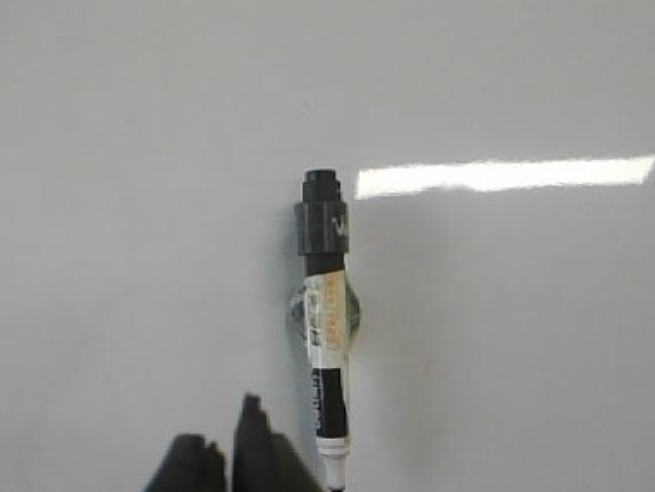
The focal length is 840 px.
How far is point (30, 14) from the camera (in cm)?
36.6
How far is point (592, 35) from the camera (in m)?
0.347
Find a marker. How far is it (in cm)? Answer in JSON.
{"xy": [324, 210], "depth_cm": 33.6}
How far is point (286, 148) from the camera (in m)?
0.361
